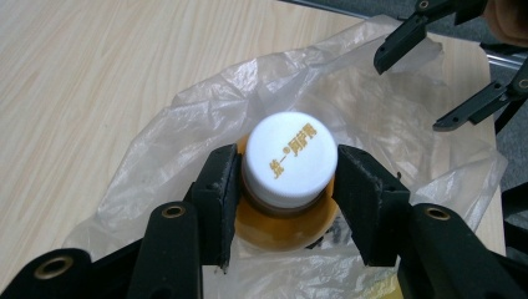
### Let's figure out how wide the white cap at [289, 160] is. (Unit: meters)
Around 0.026 m.

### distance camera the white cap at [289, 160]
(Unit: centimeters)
Around 7.8 cm.

